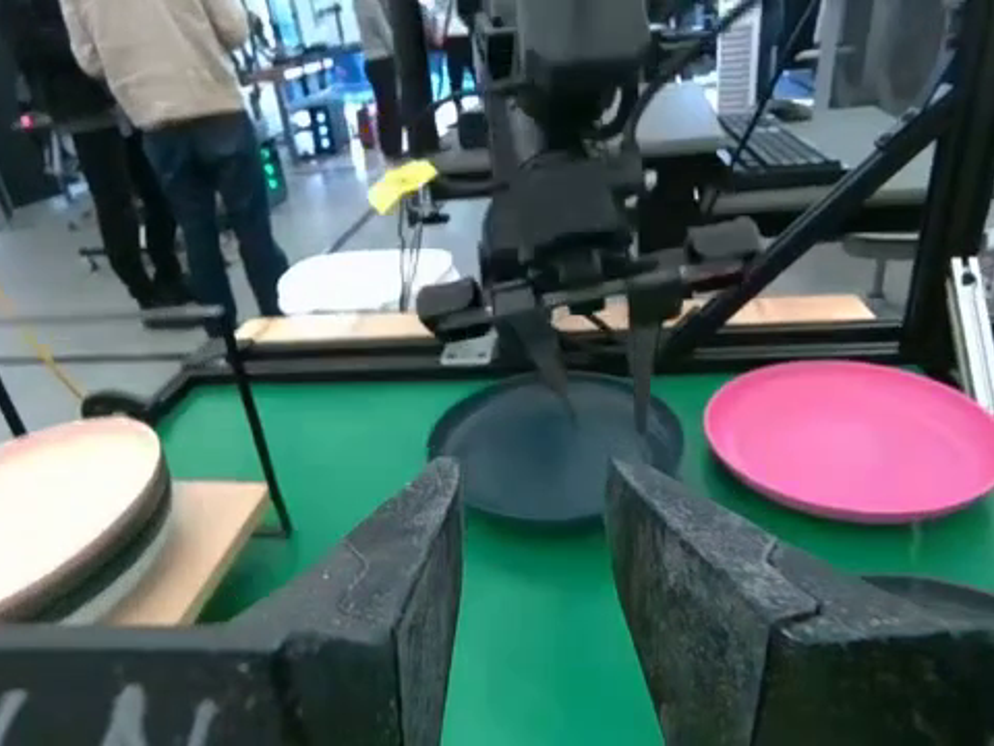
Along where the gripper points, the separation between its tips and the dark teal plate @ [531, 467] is 37.2 cm.
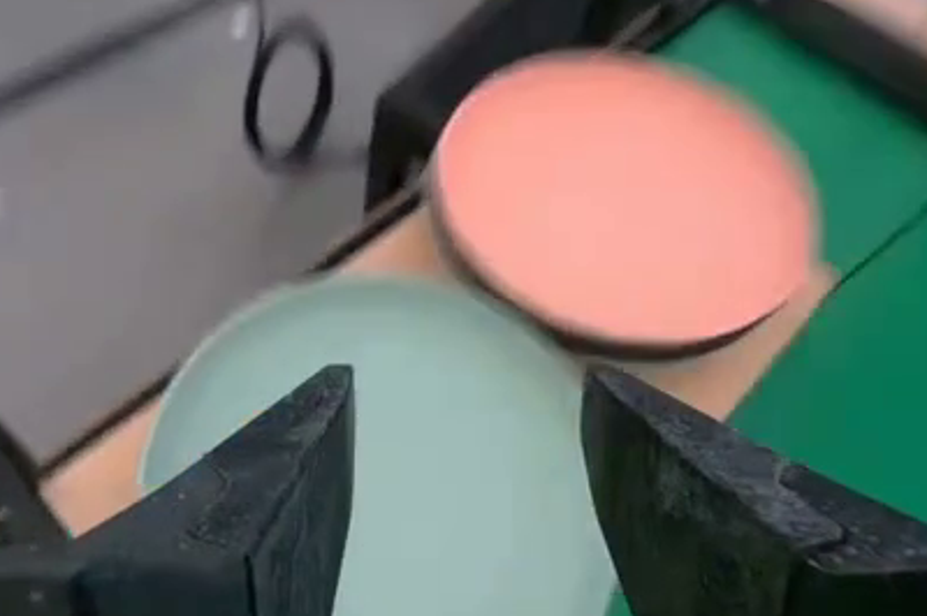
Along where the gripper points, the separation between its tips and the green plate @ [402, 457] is 21.1 cm.
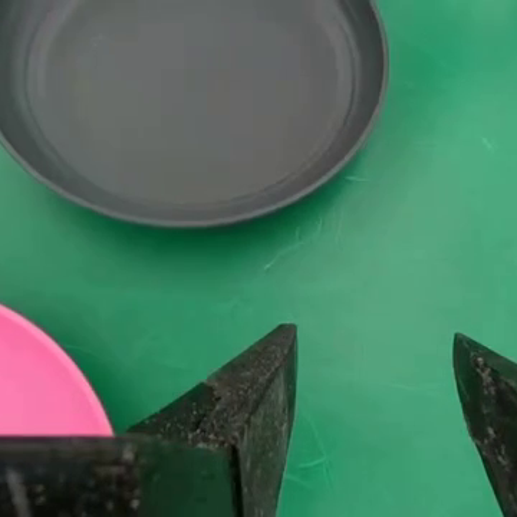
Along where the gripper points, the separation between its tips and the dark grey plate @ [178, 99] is 15.1 cm.
